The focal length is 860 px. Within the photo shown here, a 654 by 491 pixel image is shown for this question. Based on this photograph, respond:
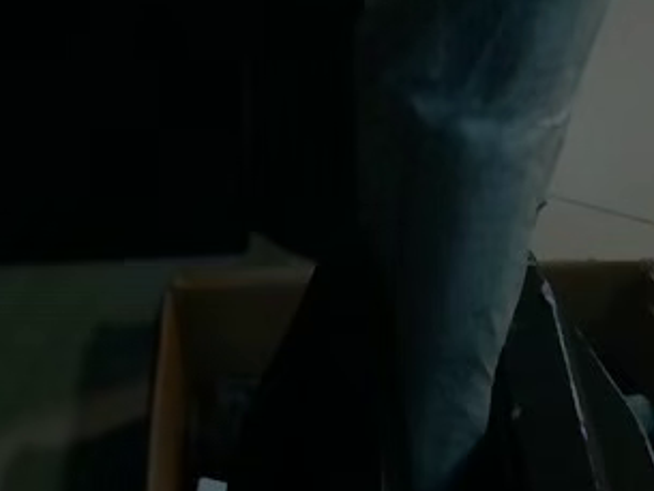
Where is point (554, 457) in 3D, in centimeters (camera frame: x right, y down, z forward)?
(1.8, 1.7, 6.9)

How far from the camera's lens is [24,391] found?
87.7 centimetres

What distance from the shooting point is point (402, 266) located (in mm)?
65

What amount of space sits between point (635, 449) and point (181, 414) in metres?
0.711

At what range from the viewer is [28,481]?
0.832 m

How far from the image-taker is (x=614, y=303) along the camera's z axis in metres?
0.790

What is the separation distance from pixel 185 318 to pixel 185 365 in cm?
5.1

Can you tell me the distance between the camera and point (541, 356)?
0.249 feet

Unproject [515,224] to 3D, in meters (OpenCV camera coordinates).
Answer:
(0.014, -0.002, 0.063)

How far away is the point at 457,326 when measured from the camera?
0.065 meters

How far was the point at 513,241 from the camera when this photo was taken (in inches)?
2.50

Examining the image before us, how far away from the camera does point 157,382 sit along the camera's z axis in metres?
0.680

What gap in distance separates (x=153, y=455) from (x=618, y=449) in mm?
604

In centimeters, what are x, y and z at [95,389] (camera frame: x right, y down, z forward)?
(-22.9, 14.0, 87.9)

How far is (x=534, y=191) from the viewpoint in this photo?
63 millimetres
